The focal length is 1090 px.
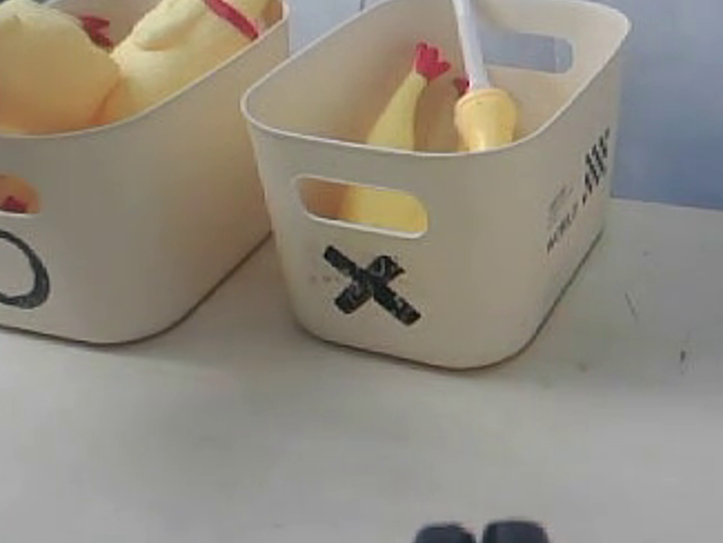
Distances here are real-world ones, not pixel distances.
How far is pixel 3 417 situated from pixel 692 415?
383 mm

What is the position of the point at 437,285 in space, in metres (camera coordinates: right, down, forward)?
(0.041, 0.008, 0.590)

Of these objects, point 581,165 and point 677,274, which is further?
point 677,274

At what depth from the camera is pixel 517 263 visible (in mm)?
593

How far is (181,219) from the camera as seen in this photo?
0.663m

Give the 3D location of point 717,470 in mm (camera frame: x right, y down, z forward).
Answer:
(179, 101, 537)

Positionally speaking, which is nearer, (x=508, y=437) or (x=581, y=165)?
(x=508, y=437)

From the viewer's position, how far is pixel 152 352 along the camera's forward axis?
0.680 m

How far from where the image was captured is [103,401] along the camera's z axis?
643 millimetres

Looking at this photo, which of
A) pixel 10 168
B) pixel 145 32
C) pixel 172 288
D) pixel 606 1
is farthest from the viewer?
pixel 606 1

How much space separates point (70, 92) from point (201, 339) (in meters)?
0.164

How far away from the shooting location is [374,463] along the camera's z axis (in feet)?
1.873

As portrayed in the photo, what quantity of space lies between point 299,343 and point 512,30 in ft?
0.867

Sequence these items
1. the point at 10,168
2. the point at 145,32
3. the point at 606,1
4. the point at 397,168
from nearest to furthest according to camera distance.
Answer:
the point at 397,168, the point at 10,168, the point at 145,32, the point at 606,1

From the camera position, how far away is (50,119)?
668 mm

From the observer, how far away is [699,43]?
838mm

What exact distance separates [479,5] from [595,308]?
9.05 inches

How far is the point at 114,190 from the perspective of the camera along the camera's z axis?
63.3 cm

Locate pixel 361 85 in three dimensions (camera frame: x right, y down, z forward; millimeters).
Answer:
(1, -122, 731)

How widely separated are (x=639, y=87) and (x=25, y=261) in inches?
19.40

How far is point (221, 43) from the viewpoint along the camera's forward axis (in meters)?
0.734

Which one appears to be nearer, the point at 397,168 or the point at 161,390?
the point at 397,168

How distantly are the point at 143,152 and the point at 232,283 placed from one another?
137 millimetres
